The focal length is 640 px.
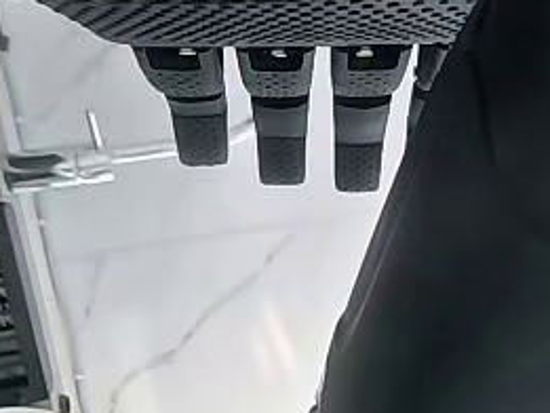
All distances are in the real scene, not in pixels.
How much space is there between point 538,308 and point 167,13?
0.07 meters

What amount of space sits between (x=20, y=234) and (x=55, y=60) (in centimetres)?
21.2

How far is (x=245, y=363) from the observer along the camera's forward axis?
0.89m

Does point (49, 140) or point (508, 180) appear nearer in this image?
point (508, 180)

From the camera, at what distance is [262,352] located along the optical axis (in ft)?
2.94

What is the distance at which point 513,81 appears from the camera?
0.06 meters

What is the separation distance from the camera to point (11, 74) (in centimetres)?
71.4

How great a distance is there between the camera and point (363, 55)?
0.14 metres

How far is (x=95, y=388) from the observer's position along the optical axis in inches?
33.57

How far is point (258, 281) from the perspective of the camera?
0.86m

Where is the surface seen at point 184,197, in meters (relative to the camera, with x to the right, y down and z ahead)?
(-0.111, -0.013, 0.804)

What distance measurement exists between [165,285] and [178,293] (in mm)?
20

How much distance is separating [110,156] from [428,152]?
24.27 inches

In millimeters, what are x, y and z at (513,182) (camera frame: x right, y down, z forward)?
(24, -2, 63)

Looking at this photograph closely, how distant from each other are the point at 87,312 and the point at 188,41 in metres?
0.75

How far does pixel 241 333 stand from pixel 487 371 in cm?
82.4

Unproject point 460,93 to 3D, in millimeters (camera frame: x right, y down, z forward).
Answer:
(20, -12, 66)

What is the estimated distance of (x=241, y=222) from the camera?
32.75 inches

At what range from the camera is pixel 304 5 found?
9.3cm
